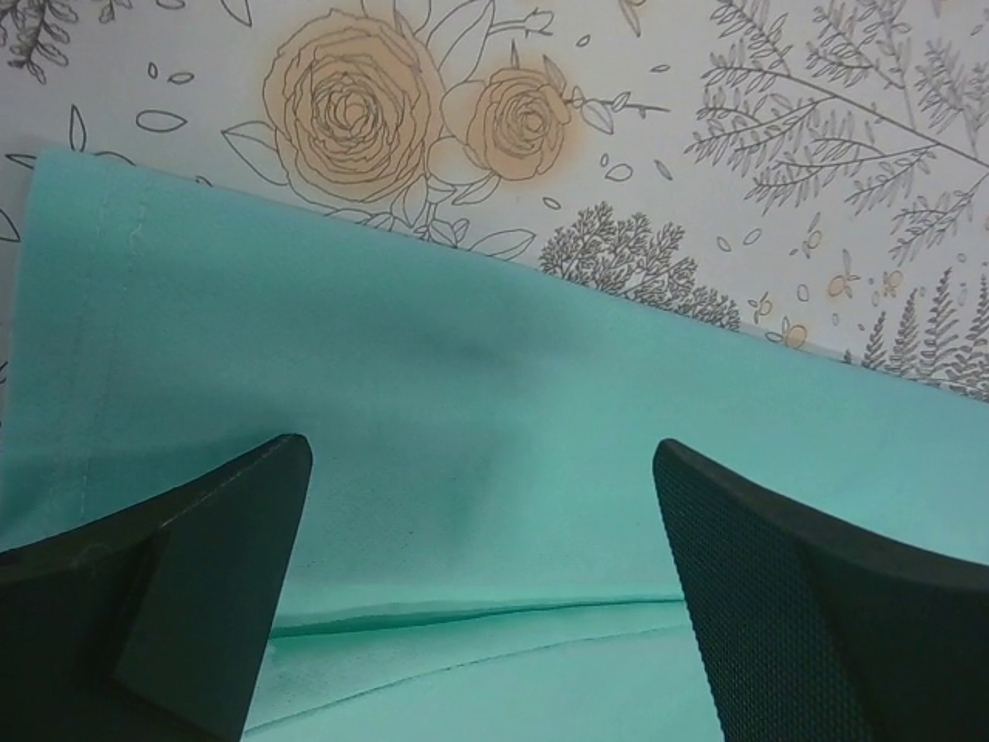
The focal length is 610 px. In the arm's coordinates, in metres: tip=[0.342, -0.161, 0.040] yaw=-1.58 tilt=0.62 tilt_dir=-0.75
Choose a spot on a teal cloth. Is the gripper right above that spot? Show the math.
Teal cloth: at (482, 402)
Spot straight below the gripper: (443, 411)
Error right in the picture ~ 0.012 m
Error up in the picture ~ 0.000 m
Picture right, in the arm's axes = (cos(yaw), sin(yaw)) = (cos(-1.58), sin(-1.58)) = (-0.009, -1.000)
Picture up, in the arm's axes = (-sin(yaw), cos(yaw)) = (1.000, -0.009)
Move = error right * picture right + error up * picture up = 0.012 * (-0.009, -1.000) + 0.000 * (1.000, -0.009) = (0.000, -0.012) m
Goal = tip + move = (0.342, -0.161) + (0.000, -0.012) = (0.342, -0.173) m
Distance to move = sqrt(0.000**2 + (-0.012)**2) = 0.012 m
Lined up (within 0.02 m)? 0.012 < 0.02, so yes
